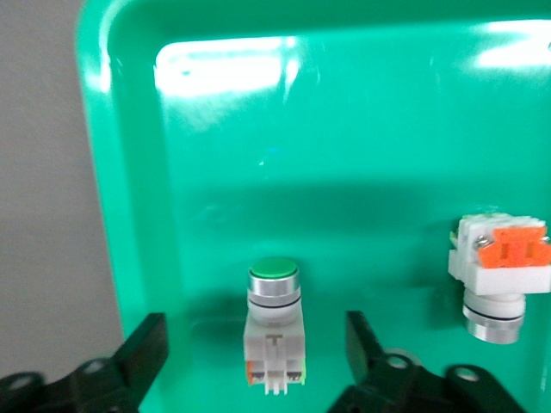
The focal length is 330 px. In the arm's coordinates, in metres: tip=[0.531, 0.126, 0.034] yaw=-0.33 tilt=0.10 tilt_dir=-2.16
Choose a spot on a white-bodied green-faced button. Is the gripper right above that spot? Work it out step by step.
White-bodied green-faced button: at (274, 331)
Where the gripper would land: (257, 336)
Error right in the picture ≈ 0.009 m
Error up in the picture ≈ 0.002 m
Picture right, in the arm's axes = (cos(yaw), sin(yaw)) = (cos(-0.33), sin(-0.33)) = (0.946, -0.324)
Picture up, in the arm's axes = (-sin(yaw), cos(yaw)) = (0.324, 0.946)
Move = error right * picture right + error up * picture up = 0.009 * (0.946, -0.324) + 0.002 * (0.324, 0.946) = (0.009, -0.001) m
Target = tip + move = (0.531, 0.126) + (0.009, -0.001) = (0.540, 0.125) m
Length of the move = sqrt(0.009^2 + (-0.001)^2) = 0.009 m
Lined up (within 0.02 m)? 0.009 < 0.02, so yes
